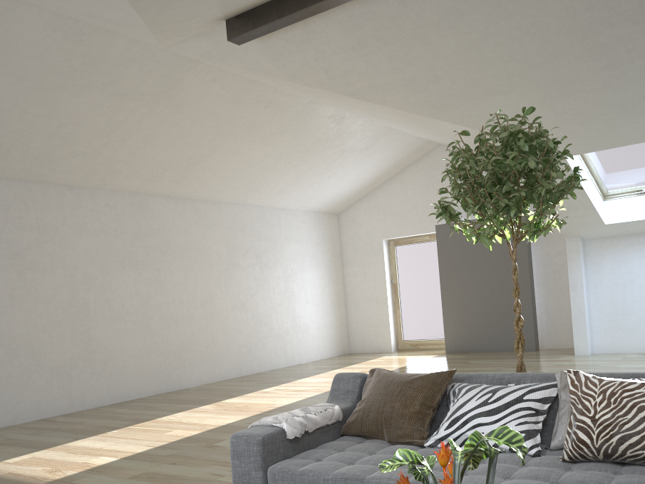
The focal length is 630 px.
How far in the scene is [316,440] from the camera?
301 cm

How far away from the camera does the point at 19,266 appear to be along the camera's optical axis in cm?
750

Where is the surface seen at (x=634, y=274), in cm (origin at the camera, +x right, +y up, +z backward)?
(433, -43, -851)

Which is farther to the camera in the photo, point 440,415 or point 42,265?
point 42,265

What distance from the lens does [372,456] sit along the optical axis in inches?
105

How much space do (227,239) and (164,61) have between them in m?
3.88

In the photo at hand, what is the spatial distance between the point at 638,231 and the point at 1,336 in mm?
8062

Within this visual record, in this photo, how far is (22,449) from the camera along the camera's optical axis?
5.70 m

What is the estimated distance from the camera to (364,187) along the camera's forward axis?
39.0 feet

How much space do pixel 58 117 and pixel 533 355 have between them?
7.03 m

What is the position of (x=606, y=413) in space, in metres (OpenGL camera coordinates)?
(1.05, -0.63, -2.23)

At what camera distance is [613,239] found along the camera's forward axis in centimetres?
870

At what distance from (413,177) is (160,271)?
4976mm

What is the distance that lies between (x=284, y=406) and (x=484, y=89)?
3.85 m

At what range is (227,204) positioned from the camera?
10267 mm

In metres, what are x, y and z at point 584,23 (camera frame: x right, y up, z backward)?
(2.17, 1.80, -5.27)

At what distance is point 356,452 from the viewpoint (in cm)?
276

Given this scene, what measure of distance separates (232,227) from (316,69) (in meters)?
4.35

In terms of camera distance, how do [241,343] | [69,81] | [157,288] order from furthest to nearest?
1. [241,343]
2. [157,288]
3. [69,81]

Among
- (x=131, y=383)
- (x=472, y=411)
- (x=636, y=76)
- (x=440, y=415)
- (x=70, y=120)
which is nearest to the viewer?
(x=472, y=411)

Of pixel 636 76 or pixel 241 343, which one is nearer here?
pixel 636 76

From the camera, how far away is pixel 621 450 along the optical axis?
2149mm
